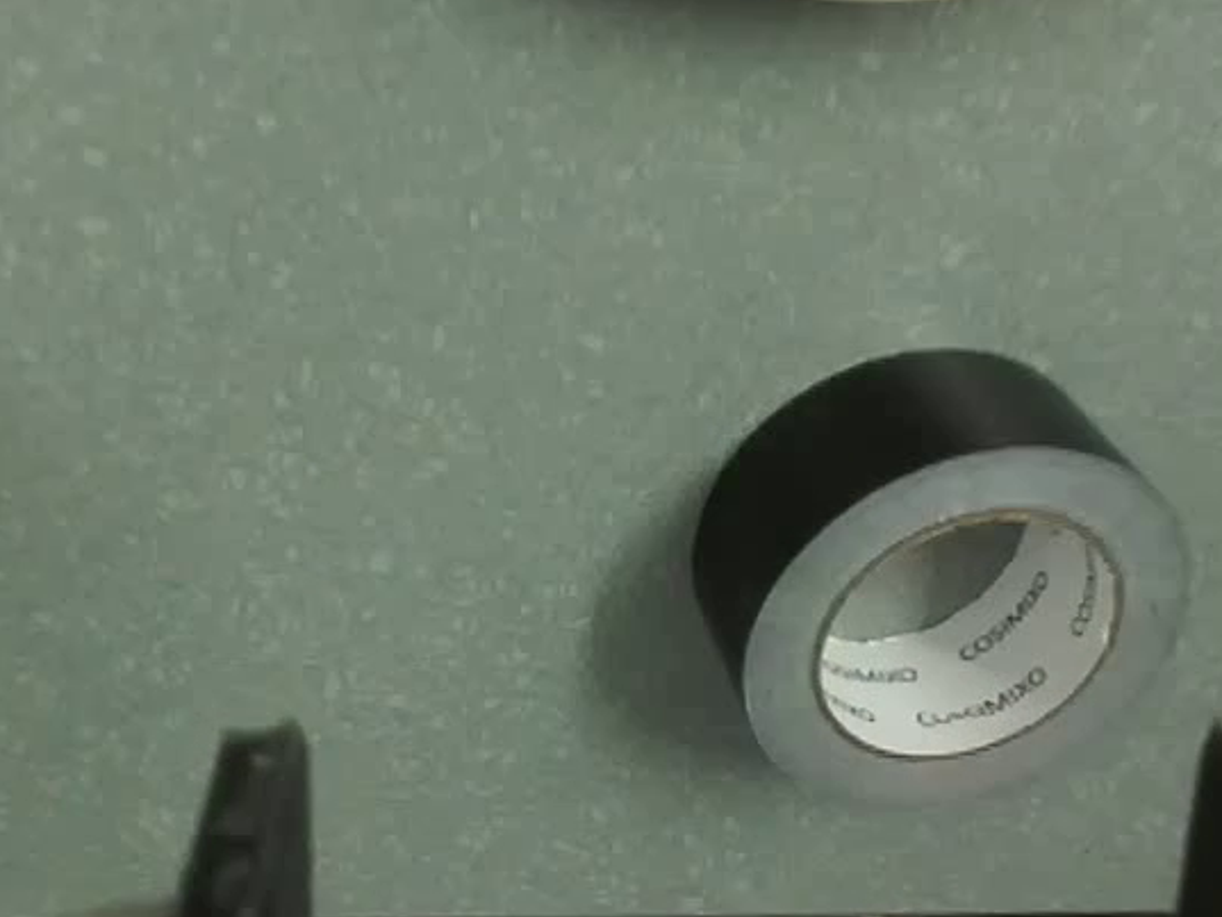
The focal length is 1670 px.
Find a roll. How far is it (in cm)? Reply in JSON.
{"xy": [913, 651], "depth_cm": 48.1}
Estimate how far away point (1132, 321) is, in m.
0.44
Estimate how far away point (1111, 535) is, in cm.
41.0
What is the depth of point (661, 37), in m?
0.38
